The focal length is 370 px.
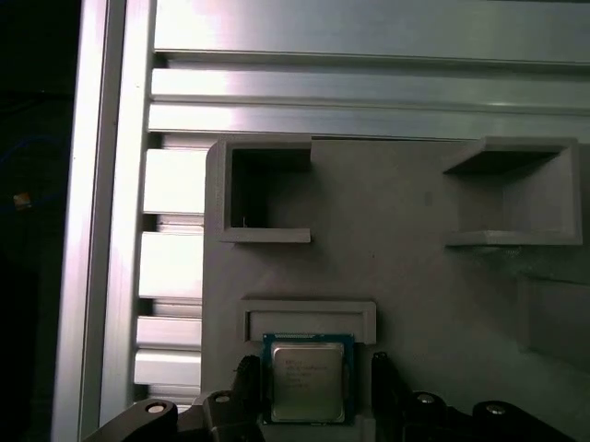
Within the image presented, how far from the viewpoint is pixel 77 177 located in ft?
0.568

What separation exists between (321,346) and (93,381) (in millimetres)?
111

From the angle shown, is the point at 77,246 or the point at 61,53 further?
the point at 61,53

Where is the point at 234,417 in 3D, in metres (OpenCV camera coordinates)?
(-0.016, 0.050, 0.094)

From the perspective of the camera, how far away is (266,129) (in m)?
0.175

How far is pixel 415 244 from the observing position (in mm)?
163

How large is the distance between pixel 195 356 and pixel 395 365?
0.298 feet

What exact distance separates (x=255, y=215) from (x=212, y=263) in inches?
1.16

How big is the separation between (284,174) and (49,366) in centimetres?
117.7

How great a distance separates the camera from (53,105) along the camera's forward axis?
1.075 meters

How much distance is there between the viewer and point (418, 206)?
164 millimetres

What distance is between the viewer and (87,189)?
173mm

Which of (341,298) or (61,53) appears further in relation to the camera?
(61,53)

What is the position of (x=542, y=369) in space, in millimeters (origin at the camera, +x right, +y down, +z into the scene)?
(109, 64, 159)

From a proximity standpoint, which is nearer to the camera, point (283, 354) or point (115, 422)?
point (115, 422)

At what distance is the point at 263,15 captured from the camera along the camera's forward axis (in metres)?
0.178

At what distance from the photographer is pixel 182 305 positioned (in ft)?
0.565
